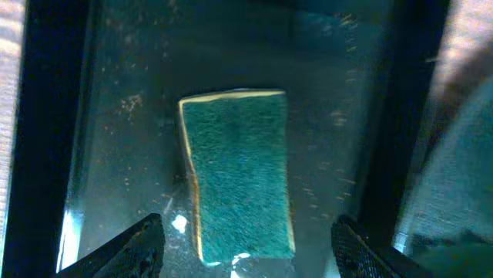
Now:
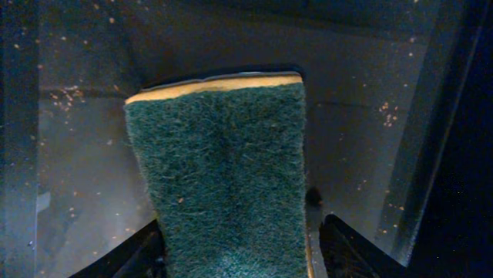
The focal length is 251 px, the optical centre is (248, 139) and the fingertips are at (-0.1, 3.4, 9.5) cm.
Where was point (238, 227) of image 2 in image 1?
[243, 185]
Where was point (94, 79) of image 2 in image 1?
[149, 91]
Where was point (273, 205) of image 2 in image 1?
[267, 168]
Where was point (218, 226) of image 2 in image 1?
[231, 183]
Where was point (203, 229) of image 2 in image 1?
[222, 183]
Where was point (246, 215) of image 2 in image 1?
[249, 176]
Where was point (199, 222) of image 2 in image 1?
[220, 178]
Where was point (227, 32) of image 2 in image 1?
[233, 58]
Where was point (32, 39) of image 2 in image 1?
[115, 65]
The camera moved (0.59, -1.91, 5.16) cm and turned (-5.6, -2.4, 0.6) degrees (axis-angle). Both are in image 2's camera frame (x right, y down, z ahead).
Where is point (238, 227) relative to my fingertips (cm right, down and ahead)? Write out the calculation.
Same point in image 1: (243, 185)
Lens distortion: small
Corrected for the turn = (243, 185) rotated by (5.6, 2.4, -0.6) degrees = (254, 160)
Disparity in y = 160 − 227 = -67 px
Pixels from centre = 160 − 139 = 21 px
Depth = (focal length × move down − pixels from centre × move ahead) ÷ disparity = (251 × (-1.91) − 21 × 5.16) ÷ (-67) = (-479.41 − 108.36) ÷ (-67) = -587.77 ÷ (-67) = 8.8 cm
Right of the camera = (x − centre x) × depth ÷ focal length = (238 − 248) × 8.8 ÷ 251 = -0.4 cm
Down from the camera = (y − centre y) × depth ÷ focal length = (227 − 139) × 8.8 ÷ 251 = 3.1 cm
Offset = (right, down, depth) − fingertips = (-0.4, 3.1, 8.8) − (-0.1, 3.4, 9.5) = (-0.3, -0.3, -0.7) cm
Would the fingertips close on that exact spot? yes
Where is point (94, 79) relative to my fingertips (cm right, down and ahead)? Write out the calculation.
Same point in image 1: (149, 91)
Lens distortion: small
Corrected for the turn = (149, 91) rotated by (5.6, 2.4, -0.6) degrees = (158, 67)
Disparity in x = 158 − 94 = 64 px
Pixels from centre = 158 − 248 = -90 px
Depth = (focal length × move right − pixels from centre × move ahead) ÷ disparity = (251 × 0.59 − (-90) × 5.16) ÷ 64 = (148.09 − (-464.4)) ÷ 64 = 612.49 ÷ 64 = 9.6 cm
Right of the camera = (x − centre x) × depth ÷ focal length = (94 − 248) × 9.6 ÷ 251 = -5.9 cm
Down from the camera = (y − centre y) × depth ÷ focal length = (79 − 139) × 9.6 ÷ 251 = -2.3 cm
Offset = (right, down, depth) − fingertips = (-5.9, -2.3, 9.6) − (-0.1, 3.4, 9.5) = (-5.8, -5.7, 0.1) cm
Would the fingertips close on that exact spot? no
